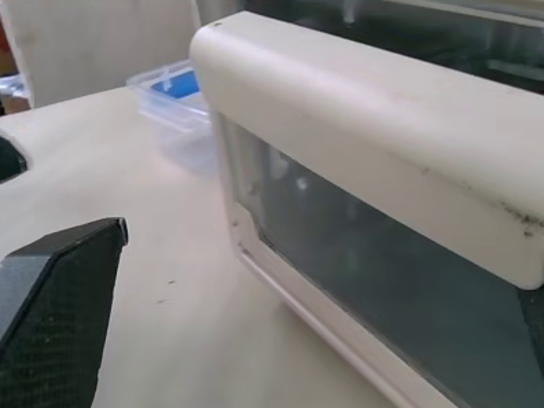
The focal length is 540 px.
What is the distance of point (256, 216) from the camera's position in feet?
0.91

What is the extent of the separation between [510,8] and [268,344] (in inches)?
8.78

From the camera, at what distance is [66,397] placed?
0.245ft

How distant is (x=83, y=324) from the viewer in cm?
8.1

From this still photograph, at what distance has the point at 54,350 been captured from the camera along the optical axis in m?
0.07

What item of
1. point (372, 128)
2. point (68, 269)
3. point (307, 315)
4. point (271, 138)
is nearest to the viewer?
point (68, 269)

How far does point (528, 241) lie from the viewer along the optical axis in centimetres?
8.3

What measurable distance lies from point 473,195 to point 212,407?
213 millimetres

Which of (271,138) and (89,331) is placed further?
(271,138)

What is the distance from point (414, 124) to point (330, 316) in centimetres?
15.3

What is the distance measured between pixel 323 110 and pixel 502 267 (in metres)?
0.05

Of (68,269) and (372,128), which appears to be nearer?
(68,269)

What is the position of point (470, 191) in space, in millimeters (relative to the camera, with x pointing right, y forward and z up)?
(33, 89, 2)

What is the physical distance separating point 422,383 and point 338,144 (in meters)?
0.11

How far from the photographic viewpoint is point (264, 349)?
294 mm

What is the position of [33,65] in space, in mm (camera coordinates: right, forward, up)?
(-396, 911, 231)

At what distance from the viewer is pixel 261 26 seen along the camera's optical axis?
0.17 metres

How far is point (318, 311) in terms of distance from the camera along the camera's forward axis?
0.810 ft

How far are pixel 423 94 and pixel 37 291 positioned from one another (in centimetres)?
7.9

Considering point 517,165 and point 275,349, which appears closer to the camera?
point 517,165

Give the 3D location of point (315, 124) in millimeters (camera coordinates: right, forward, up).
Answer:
(10, 128, 19)

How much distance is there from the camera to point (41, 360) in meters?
0.07

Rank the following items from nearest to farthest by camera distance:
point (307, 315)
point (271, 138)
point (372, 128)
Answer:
point (372, 128) → point (271, 138) → point (307, 315)
